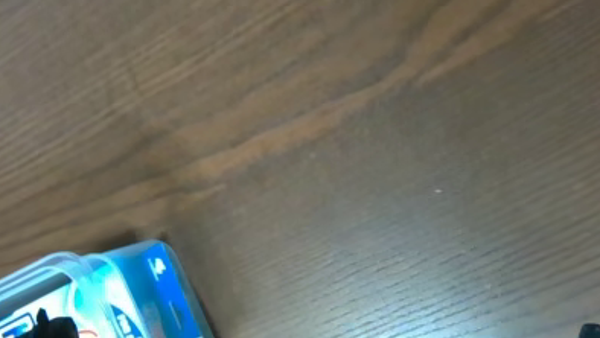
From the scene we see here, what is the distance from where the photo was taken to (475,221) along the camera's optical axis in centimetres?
28.6

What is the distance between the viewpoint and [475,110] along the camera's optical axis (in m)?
0.282

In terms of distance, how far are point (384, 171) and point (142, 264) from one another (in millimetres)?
170

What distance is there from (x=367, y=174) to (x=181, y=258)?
0.473 feet

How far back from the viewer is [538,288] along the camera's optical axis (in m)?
0.278

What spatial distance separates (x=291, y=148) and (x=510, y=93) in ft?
0.443

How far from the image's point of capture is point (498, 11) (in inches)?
10.78

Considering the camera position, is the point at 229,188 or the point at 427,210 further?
the point at 229,188

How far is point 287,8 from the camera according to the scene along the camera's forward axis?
311 millimetres

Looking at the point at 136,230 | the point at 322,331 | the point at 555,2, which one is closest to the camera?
the point at 555,2

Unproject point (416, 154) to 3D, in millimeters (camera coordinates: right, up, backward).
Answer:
(70, 9, -294)

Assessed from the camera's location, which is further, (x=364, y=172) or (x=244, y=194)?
(x=244, y=194)

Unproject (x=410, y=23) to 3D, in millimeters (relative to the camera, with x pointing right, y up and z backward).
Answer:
(65, 85, -289)

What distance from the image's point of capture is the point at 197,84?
33.4cm

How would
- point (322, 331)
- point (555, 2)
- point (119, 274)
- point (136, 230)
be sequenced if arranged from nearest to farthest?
point (555, 2) < point (119, 274) < point (322, 331) < point (136, 230)

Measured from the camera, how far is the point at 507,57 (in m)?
0.274

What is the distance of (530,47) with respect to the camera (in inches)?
10.64

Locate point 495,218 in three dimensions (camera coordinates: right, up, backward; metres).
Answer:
(0.115, -0.029, -0.282)

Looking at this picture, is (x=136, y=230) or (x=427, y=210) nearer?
(x=427, y=210)

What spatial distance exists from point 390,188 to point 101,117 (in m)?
0.210

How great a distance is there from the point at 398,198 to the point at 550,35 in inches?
4.92

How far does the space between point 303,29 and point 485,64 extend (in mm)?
111

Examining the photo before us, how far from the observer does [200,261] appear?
34.4cm
